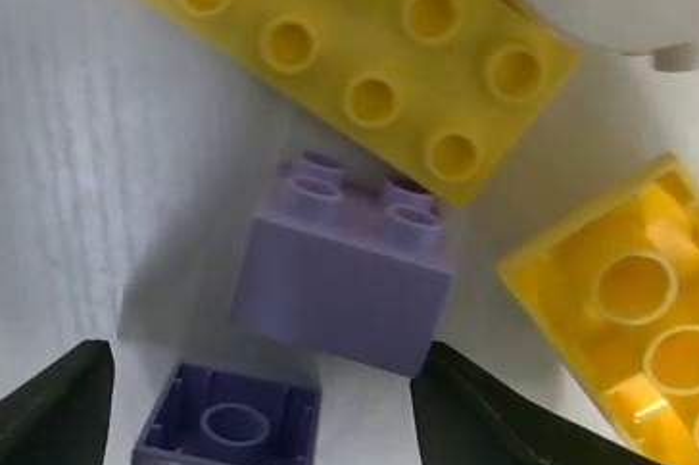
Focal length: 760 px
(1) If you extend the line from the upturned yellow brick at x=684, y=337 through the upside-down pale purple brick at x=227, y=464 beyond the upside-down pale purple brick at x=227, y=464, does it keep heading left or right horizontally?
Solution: left
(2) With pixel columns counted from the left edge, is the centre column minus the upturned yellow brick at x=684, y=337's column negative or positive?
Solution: negative
